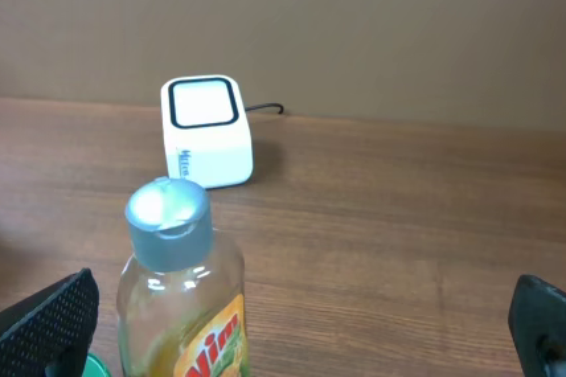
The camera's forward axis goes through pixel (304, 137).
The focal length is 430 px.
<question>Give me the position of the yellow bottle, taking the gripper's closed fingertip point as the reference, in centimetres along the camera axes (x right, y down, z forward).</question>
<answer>[-4.7, 2.4, 6.7]</answer>
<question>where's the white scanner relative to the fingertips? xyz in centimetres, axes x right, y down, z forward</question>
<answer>[-10.8, -6.1, 37.4]</answer>
